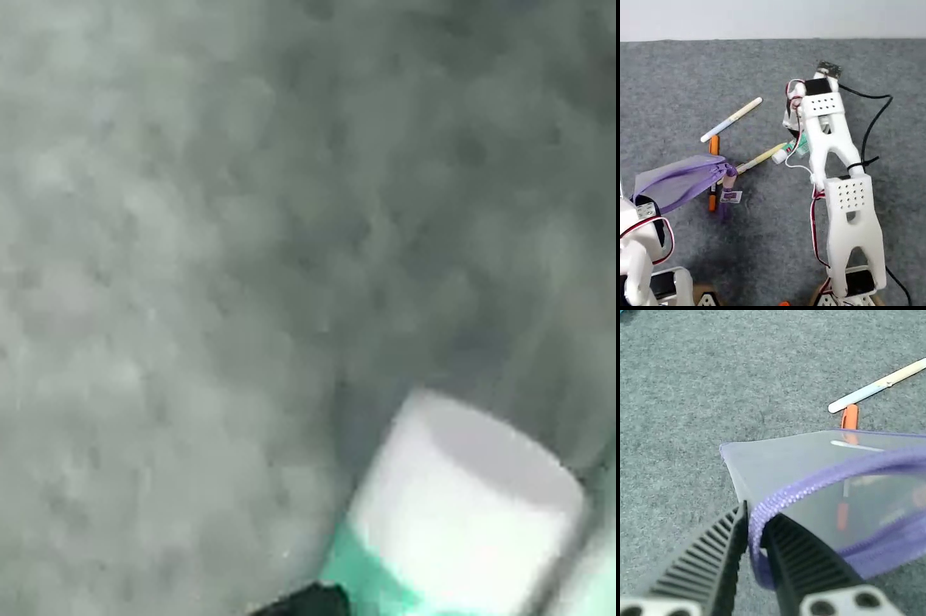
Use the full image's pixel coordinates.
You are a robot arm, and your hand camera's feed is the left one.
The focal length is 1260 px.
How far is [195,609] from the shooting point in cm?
14.0

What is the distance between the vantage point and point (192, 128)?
12.9cm

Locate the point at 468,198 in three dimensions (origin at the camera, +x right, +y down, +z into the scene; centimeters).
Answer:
(1.6, -1.1, 12.6)

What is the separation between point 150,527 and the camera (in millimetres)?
139

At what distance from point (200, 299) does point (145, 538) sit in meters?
0.028

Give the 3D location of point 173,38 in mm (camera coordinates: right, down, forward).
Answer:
(-13, -26, 127)

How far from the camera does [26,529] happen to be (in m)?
0.141

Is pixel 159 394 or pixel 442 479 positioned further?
pixel 159 394

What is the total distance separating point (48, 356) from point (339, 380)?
0.030 metres

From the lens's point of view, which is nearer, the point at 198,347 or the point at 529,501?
the point at 529,501

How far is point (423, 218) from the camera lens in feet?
0.416

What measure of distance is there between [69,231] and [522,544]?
5.6 centimetres

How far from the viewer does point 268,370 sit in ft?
0.436

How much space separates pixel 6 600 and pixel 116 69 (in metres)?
0.060

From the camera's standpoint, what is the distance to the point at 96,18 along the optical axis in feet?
0.420

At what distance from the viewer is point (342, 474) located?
134mm
